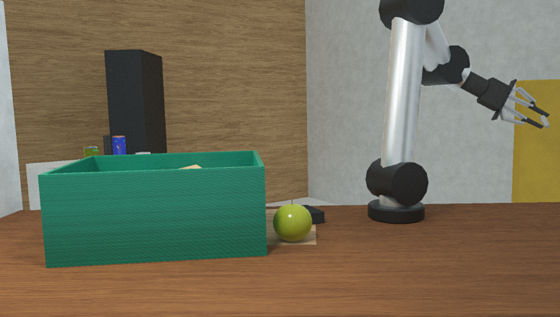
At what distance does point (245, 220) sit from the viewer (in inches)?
33.47

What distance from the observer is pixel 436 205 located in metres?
1.238

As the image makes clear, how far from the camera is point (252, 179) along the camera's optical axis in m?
0.842

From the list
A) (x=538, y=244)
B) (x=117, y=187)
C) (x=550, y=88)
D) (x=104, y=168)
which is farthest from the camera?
(x=550, y=88)

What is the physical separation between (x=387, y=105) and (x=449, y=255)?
39.6cm

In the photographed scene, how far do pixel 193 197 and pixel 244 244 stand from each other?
0.129 m

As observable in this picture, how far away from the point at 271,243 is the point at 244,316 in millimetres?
320

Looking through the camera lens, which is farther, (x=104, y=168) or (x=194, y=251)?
(x=104, y=168)

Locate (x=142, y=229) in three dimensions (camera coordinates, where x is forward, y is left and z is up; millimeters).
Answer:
(833, 251, -129)

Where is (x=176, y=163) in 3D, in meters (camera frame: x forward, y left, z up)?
(1.113, 0.252, -0.012)

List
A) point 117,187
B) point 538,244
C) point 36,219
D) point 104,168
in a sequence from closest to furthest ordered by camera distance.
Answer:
point 117,187, point 538,244, point 104,168, point 36,219

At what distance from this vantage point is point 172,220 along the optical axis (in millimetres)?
837

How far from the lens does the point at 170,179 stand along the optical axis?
2.714 ft

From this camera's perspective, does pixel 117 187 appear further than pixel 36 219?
No

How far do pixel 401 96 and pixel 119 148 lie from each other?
1834 millimetres

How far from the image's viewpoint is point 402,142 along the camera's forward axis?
1067 mm

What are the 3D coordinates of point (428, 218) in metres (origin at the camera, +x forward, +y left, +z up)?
(1.104, -0.358, -0.146)

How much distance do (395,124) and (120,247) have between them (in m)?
0.655

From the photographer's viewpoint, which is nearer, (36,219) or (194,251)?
(194,251)

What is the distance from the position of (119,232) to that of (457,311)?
1.893ft

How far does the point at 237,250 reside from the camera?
855 mm

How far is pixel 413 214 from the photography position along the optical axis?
106.0cm

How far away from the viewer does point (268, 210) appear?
1.226m
